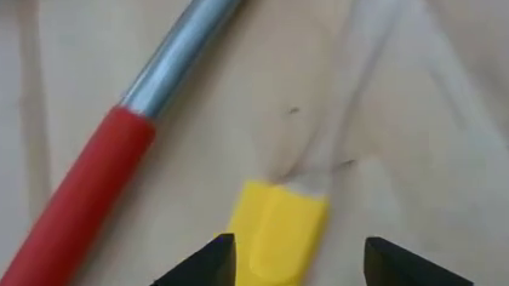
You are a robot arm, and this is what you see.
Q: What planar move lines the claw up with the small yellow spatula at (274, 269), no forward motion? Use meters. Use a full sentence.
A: The horizontal and vertical correction to target the small yellow spatula at (274, 269) is 0.007 m left and 0.021 m down.
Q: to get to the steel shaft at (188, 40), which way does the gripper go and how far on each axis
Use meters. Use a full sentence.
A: Relative to the gripper's fingertips, the steel shaft at (188, 40) is positioned 0.043 m left, 0.055 m up and 0.083 m forward.
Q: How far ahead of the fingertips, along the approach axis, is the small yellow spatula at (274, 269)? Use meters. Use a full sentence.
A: Projected onto the approach axis, the distance from the fingertips to the small yellow spatula at (274, 269) comes to 0.023 m.
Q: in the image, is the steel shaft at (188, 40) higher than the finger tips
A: Yes.
